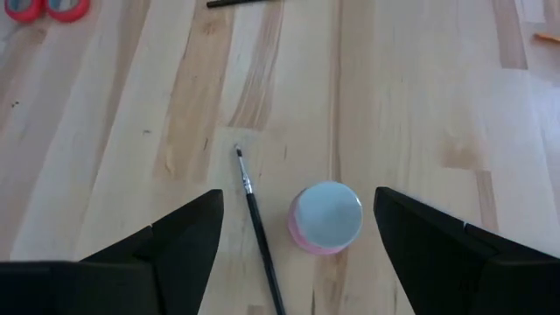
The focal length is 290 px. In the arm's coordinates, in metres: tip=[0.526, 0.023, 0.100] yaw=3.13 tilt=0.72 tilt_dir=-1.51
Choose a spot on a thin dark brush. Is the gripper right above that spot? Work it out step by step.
Thin dark brush: at (258, 222)
Spot straight below the gripper: (302, 231)
Gap right in the image ~ -0.032 m
Gap up in the image ~ 0.007 m
Image right, in the arm's axes = (cos(yaw), sin(yaw)) = (cos(3.13), sin(3.13)) = (-1.000, 0.012)
Image up, in the arm's axes = (-sin(yaw), cos(yaw)) = (-0.012, -1.000)
Move = gap right * image right + gap up * image up = -0.032 * (-1.000, 0.012) + 0.007 * (-0.012, -1.000) = (0.032, -0.007) m
Goal = tip + move = (0.526, 0.023) + (0.032, -0.007) = (0.558, 0.016) m
Length of the move = sqrt(0.032**2 + (-0.007)**2) = 0.033 m
Lined up (within 0.02 m)? 0.033 >= 0.02, so no
